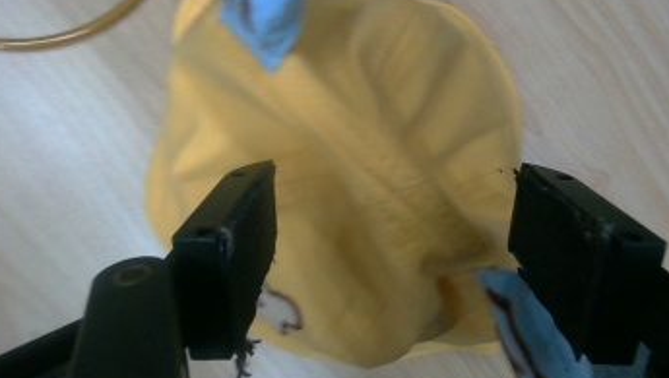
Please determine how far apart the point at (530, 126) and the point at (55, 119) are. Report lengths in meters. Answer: About 0.261 m
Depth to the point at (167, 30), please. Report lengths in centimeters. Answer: About 22.1 cm
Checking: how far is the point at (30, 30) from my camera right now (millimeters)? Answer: About 213 mm
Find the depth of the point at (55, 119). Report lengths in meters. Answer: About 0.217 m
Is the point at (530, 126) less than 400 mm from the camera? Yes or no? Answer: Yes
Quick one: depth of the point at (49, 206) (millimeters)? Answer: About 218 mm
